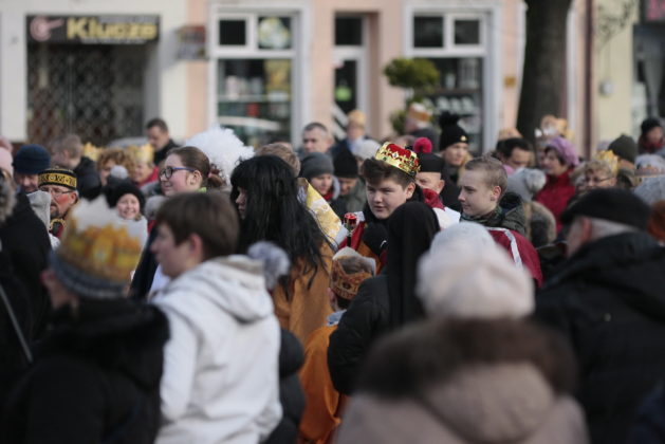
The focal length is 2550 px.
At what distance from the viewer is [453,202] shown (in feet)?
59.3

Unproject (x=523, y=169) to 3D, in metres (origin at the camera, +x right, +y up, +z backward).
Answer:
(1.61, 0.44, -21.50)

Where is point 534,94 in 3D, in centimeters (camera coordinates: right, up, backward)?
(245, 155, -3092)

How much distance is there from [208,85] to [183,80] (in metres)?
0.59

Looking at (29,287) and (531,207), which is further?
(531,207)

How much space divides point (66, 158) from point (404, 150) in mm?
9239

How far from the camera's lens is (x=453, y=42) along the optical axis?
4456 centimetres

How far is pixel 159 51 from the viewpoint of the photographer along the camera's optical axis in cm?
4109

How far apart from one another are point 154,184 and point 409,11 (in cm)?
2302

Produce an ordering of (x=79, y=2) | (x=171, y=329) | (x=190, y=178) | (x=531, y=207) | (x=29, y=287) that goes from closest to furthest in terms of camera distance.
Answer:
(x=171, y=329) < (x=29, y=287) < (x=190, y=178) < (x=531, y=207) < (x=79, y=2)

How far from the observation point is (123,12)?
4034 cm

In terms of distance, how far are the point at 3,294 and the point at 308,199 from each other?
19.9ft

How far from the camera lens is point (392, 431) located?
635cm

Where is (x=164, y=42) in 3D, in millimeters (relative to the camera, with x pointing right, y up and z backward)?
(-2708, 2887, -41062)

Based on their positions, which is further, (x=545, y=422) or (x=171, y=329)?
(x=171, y=329)

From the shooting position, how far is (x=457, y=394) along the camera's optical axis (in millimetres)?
6180

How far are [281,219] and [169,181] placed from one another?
2190 millimetres

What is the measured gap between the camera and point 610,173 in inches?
774

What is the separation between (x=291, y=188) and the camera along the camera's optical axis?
1252cm

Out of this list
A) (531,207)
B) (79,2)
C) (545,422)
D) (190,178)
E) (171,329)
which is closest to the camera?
(545,422)

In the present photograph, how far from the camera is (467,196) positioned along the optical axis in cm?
1443

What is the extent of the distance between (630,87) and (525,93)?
49.8 feet

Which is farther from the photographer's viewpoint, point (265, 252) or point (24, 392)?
point (265, 252)
